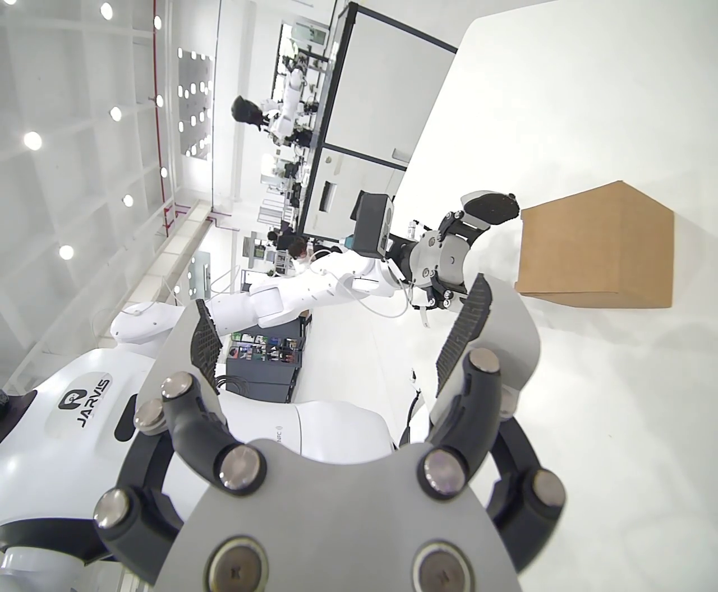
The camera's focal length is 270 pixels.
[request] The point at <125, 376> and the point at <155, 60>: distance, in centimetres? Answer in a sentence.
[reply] In the real scene, the point at <125, 376> and the point at <155, 60> are separated by 712.8 centimetres, point to point.
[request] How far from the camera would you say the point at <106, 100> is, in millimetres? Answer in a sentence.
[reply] From the viewpoint of this photo, the point at <106, 100> is 4151 millimetres away.
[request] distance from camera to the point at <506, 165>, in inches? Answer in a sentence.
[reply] From the lens, the point at <506, 165> is about 14.9 inches away.
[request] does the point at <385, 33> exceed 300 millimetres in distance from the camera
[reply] yes
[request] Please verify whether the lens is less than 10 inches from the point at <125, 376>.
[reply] no
